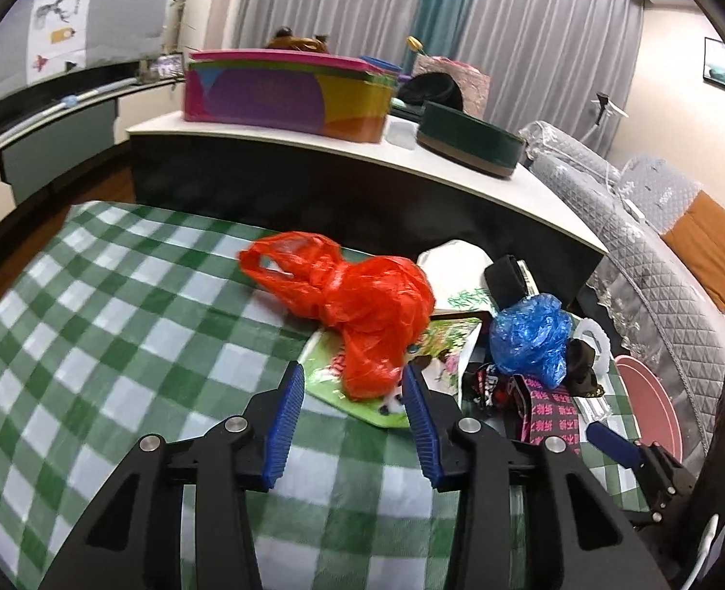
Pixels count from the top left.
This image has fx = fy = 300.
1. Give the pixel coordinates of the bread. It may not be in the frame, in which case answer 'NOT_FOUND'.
NOT_FOUND
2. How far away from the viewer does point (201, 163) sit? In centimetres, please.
Around 25.5 centimetres.
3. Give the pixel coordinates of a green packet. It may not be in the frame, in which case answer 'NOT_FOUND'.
(322, 375)
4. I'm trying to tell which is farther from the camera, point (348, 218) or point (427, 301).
Point (348, 218).
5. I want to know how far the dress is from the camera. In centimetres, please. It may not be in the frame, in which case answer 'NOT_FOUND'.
NOT_FOUND
